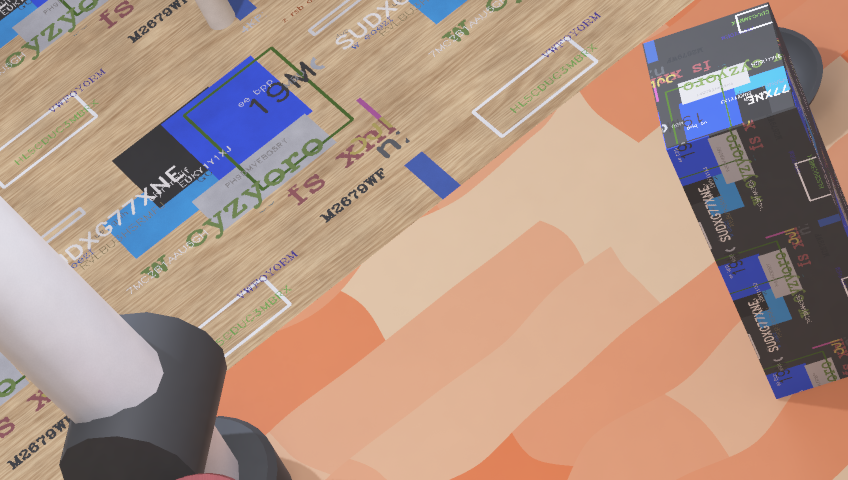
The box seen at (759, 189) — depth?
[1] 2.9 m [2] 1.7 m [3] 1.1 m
[2]

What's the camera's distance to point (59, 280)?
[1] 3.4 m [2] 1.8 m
[2]

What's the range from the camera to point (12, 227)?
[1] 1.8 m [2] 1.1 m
[1]

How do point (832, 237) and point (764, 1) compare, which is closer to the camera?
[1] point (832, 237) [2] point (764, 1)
[1]

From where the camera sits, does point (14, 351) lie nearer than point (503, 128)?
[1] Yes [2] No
[1]

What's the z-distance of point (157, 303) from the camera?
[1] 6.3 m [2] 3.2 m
[2]

